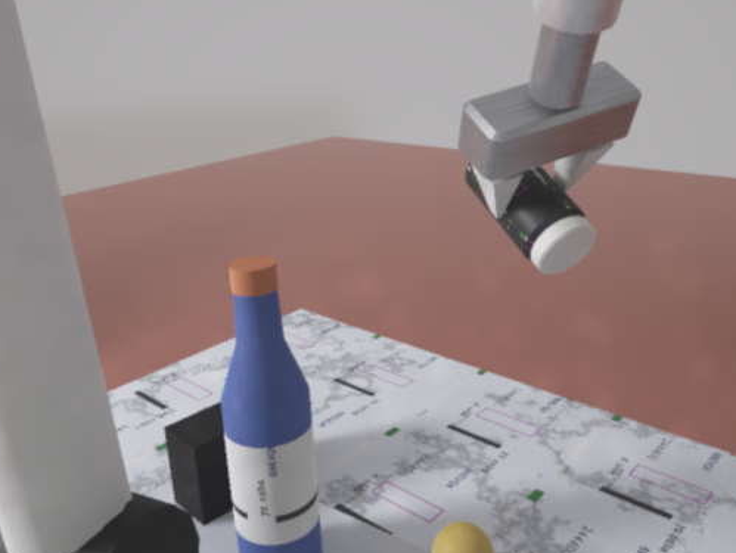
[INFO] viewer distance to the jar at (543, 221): 597 millimeters
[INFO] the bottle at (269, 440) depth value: 482 millimeters
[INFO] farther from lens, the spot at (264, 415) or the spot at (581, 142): The spot at (581, 142)
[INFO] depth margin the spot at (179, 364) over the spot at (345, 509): 258 millimeters
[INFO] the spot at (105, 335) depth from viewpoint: 2709 millimeters
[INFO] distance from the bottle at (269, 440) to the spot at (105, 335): 2405 millimeters
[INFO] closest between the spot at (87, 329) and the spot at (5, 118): The spot at (5, 118)
